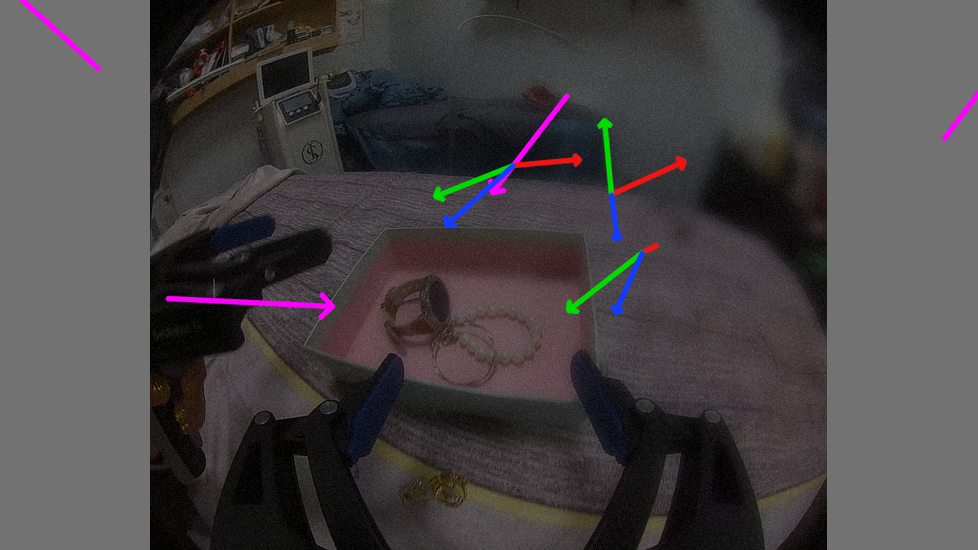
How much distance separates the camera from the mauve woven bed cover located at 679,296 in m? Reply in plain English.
Looks like 0.201m.
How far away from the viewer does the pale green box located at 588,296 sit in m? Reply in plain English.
Approximately 0.170m.
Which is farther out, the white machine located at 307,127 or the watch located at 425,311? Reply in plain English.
The white machine, I'd say.
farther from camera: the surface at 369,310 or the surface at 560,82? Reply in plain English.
The surface at 560,82 is farther.
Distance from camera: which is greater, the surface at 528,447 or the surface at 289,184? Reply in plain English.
I'd go with the surface at 289,184.
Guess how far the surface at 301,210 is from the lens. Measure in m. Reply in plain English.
Looks like 0.386m.
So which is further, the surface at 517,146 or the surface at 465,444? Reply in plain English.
It's the surface at 517,146.
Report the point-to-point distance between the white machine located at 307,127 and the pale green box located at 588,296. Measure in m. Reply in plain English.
approx 1.490m
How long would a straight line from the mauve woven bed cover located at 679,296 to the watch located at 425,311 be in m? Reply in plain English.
I'd say 0.232m.
